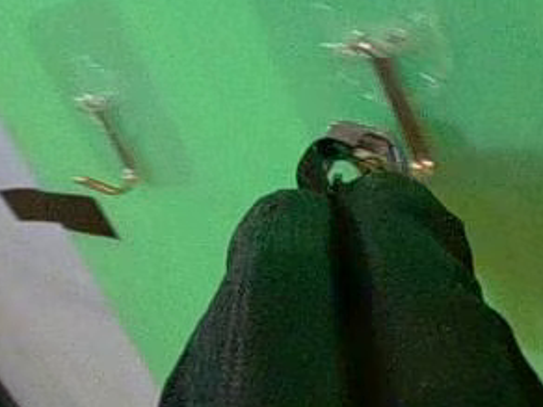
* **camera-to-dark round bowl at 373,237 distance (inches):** Not in view.
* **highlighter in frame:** Nope.
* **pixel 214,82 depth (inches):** 6.0
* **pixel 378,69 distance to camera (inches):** 4.6
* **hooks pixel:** 389,82
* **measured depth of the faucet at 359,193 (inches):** No faucet in this image.
